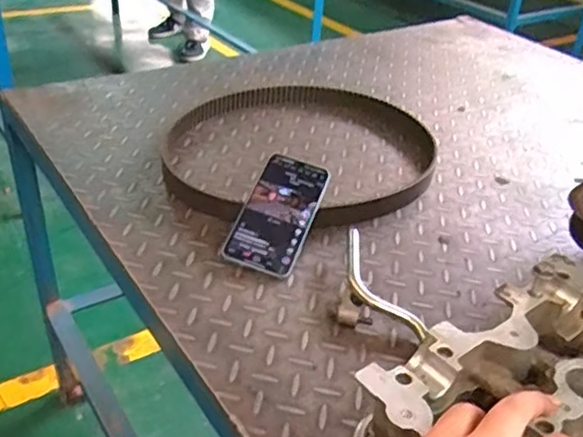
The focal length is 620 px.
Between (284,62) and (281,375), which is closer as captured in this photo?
(281,375)

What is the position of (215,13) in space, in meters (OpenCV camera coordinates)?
(-0.304, -0.824, 2.478)

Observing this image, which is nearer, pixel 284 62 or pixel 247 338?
pixel 247 338

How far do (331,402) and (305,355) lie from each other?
5.4 centimetres

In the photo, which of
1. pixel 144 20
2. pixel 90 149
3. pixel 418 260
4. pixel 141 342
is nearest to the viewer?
pixel 418 260

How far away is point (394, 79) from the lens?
1.029 meters

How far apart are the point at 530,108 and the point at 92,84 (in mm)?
691

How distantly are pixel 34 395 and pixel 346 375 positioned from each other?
0.951m

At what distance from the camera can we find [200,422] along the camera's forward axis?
4.041ft

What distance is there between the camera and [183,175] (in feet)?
2.518

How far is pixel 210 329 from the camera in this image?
1.870ft

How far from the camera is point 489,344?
0.409m

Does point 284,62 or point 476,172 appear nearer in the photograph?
point 476,172

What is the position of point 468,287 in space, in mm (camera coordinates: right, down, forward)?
(187, 73, 650)

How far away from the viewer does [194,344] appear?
1.818 ft

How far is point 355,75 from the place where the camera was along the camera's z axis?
1021 millimetres

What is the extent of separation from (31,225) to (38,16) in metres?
1.727

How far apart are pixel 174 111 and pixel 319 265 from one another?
0.359 m

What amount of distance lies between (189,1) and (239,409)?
2163 millimetres

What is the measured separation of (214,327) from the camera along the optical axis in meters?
0.572

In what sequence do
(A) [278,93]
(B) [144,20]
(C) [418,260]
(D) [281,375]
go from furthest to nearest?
(B) [144,20], (A) [278,93], (C) [418,260], (D) [281,375]

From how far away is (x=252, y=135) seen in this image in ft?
2.797

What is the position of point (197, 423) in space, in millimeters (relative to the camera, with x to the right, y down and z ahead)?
(-188, 409, 1230)
